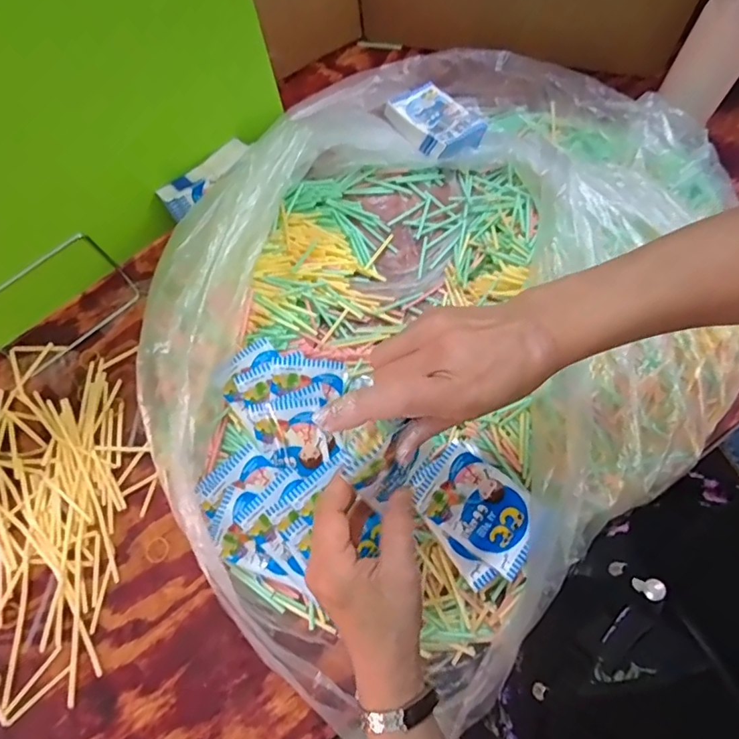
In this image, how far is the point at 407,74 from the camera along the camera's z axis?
2.060ft

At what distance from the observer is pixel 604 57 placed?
2.349 ft

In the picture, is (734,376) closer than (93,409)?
Yes

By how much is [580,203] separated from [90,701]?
62.9 centimetres

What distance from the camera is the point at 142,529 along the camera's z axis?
50.0 centimetres

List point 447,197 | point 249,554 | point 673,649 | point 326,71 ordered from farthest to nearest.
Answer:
1. point 326,71
2. point 447,197
3. point 249,554
4. point 673,649

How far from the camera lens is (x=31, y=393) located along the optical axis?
1.797 ft

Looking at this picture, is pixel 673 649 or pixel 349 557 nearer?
pixel 673 649

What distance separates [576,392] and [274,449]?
27.2 centimetres

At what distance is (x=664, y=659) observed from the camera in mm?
235

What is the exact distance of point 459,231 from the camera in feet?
1.88

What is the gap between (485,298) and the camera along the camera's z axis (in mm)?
541

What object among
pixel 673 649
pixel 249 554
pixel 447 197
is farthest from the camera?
pixel 447 197

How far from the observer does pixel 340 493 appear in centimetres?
31.7

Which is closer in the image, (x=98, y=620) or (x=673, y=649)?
(x=673, y=649)

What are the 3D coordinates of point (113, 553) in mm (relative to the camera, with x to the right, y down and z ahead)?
(-238, 172, 493)

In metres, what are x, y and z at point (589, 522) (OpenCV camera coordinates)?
(0.186, 0.129, 0.430)

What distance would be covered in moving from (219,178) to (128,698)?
1.636ft

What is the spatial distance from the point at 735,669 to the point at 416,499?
26.3cm

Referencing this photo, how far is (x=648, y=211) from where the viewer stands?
0.50 meters

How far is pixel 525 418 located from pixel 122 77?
1.784 ft

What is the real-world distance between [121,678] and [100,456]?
198mm

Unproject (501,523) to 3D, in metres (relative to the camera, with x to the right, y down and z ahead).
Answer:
(0.111, 0.129, 0.431)
